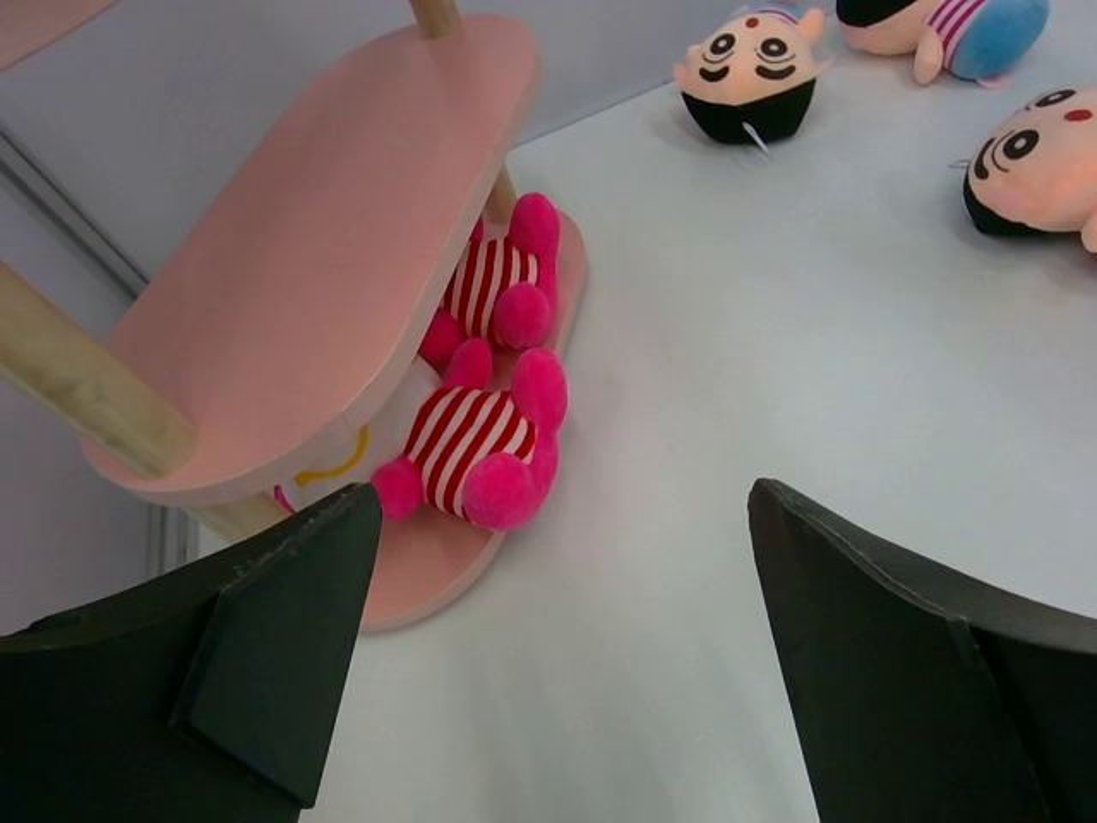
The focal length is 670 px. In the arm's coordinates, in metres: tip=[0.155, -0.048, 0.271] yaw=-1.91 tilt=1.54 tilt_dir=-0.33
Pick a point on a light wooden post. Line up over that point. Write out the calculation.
Light wooden post: at (52, 359)
Spot straight below the gripper: (687, 751)
Gap right in the image ≈ -0.178 m
Gap up in the image ≈ 0.076 m
Image right, in the arm's axes = (cos(yaw), sin(yaw)) = (cos(-1.91), sin(-1.91)) = (-0.333, -0.943)
Image up, in the arm's axes = (-sin(yaw), cos(yaw)) = (0.943, -0.333)
Move = gap right × image right + gap up × image up = -0.178 × (-0.333, -0.943) + 0.076 × (0.943, -0.333) = (0.131, 0.143) m
Target = tip + move = (0.155, -0.048) + (0.131, 0.143) = (0.286, 0.095) m
Distance to move = √(0.131² + 0.143²) = 0.194 m
Lined up before the move (within 0.02 m)? 0.194 ≥ 0.02, so no
